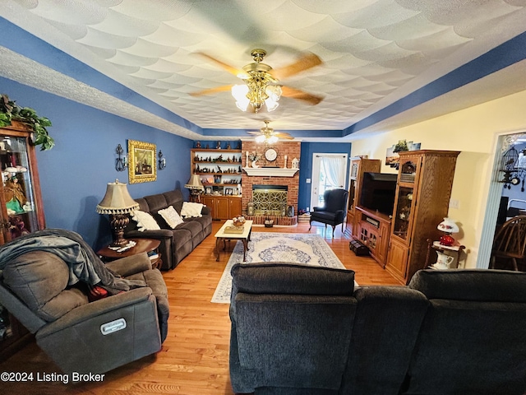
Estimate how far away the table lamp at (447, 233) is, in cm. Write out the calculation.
Edge pixels: (448, 217), (448, 246)
Physical span ≈ 35.9 cm
Span in pixels = 246 - 217 = 29 px
Focal length ≈ 220 px
Depth = focal length * physical span / span in pixels = 220 * 35.9 / 29 = 272.3 cm
